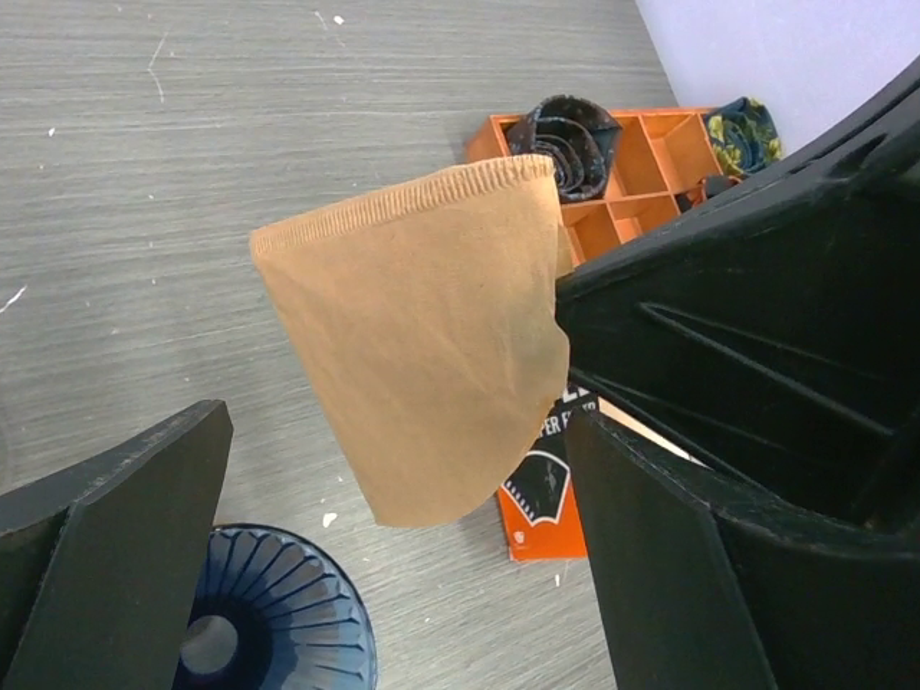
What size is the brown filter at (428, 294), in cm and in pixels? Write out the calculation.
Actual span: about 9.0 cm
Endpoints: (394, 186), (492, 493)
Apparent span = sqrt((492 - 394)^2 + (493 - 186)^2) = 322 px
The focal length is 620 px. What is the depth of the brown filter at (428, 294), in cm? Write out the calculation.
Depth = focal length * actual span / apparent span = 620 * 9.0 / 322 = 17.3 cm
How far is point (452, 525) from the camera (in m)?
0.449
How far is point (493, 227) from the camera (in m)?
0.139
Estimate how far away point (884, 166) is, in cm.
8.9
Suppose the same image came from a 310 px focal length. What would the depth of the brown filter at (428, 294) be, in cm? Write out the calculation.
Depth = focal length * actual span / apparent span = 310 * 9.0 / 322 = 8.7 cm
